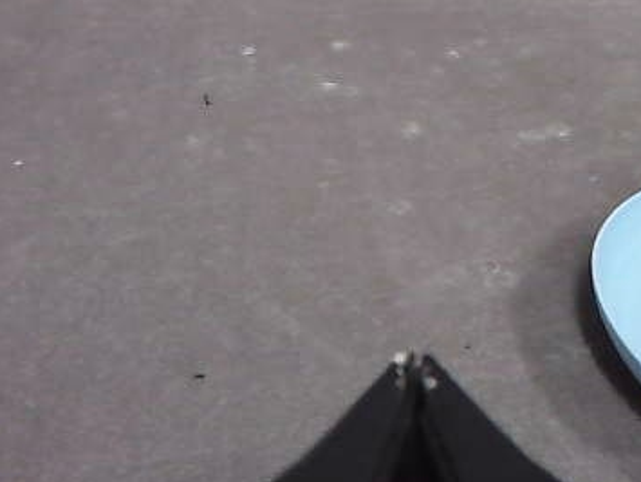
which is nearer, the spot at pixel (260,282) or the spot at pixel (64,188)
the spot at pixel (260,282)
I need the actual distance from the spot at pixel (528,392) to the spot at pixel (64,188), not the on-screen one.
9.9 inches
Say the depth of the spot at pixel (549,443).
10.6 inches
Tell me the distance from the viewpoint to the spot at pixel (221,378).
11.9 inches
